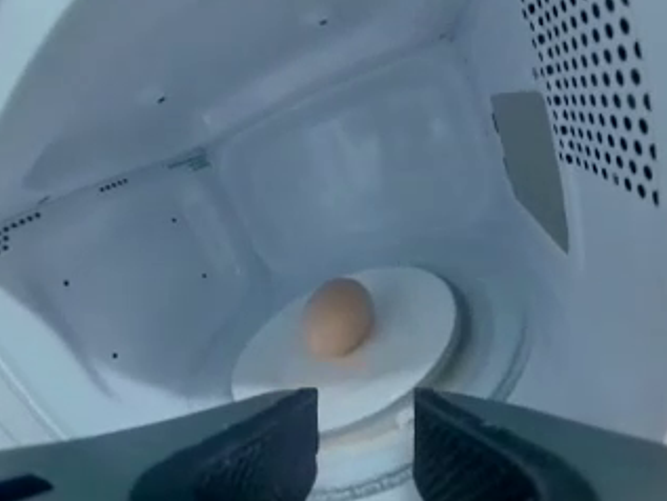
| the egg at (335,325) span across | 4.0 centimetres. |
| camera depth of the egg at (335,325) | 17.4 centimetres. |
